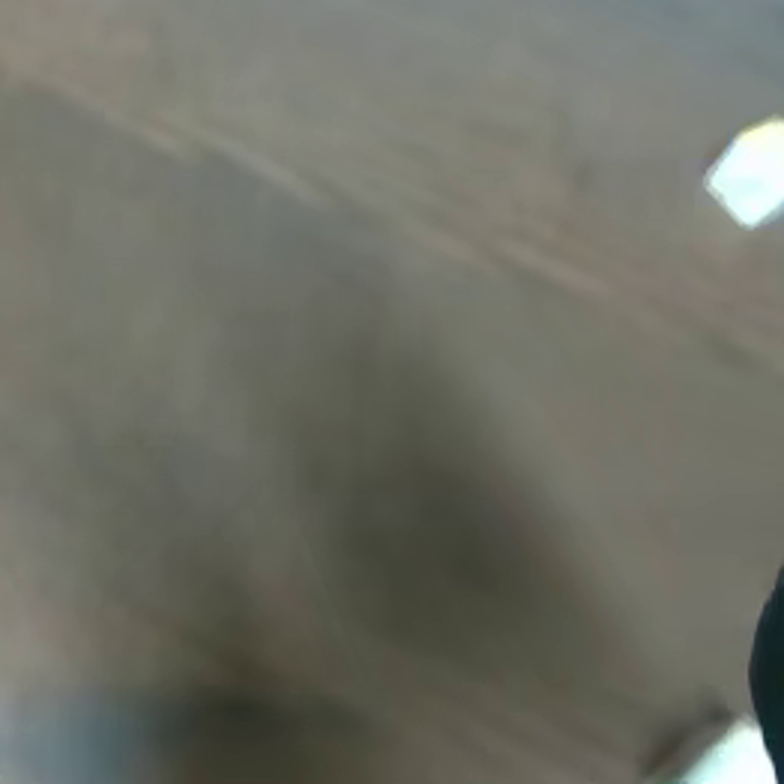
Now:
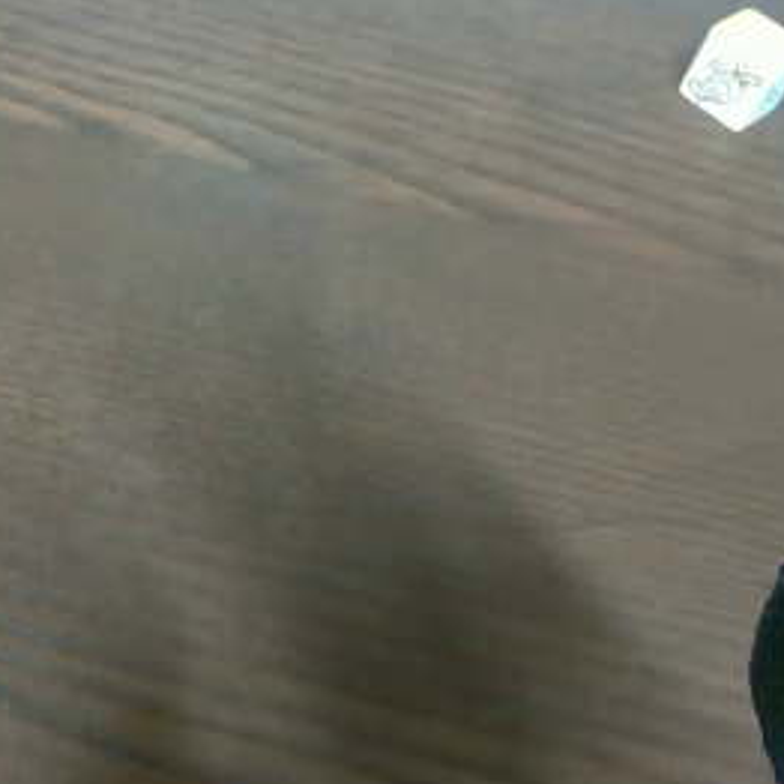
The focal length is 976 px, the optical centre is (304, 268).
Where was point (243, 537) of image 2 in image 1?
[303, 510]
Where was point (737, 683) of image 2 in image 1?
[644, 672]
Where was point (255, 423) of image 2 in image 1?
[321, 425]
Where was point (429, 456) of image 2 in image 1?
[447, 469]
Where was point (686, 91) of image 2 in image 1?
[711, 187]
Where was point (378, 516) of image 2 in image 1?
[402, 509]
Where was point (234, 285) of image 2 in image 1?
[318, 312]
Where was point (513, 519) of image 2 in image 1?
[501, 526]
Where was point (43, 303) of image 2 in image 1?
[174, 308]
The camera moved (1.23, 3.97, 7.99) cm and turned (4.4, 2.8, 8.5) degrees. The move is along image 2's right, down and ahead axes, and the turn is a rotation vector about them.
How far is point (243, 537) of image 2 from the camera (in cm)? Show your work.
Same point in image 1: (303, 510)
Lens distortion: small
Without the rotation = (303, 510) rotated by (-4.4, -2.8, -8.5) degrees = (297, 592)
Disparity in y = 592 - 537 = 55 px
Pixels from centre = 592 - 268 = 324 px
Depth = (focal length * move down - pixels from centre * move ahead) / disparity = (976 * 3.97 - 324 * 7.99) / 55 = (3874.72 - 2588.76) / 55 = 1285.96 / 55 = 23.4 cm
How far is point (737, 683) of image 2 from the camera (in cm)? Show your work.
Same point in image 1: (644, 672)
Lens distortion: small
Without the rotation = (644, 672) rotated by (-4.4, -2.8, -8.5) degrees = (664, 702)
Disparity in x = 664 - 737 = -73 px
Pixels from centre = 664 - 304 = 360 px
Depth = (focal length * move right - pixels from centre * move ahead) / disparity = (976 * 1.23 - 360 * 7.99) / (-73) = (1200.48 - 2876.4) / (-73) = -1675.92 / (-73) = 23.0 cm
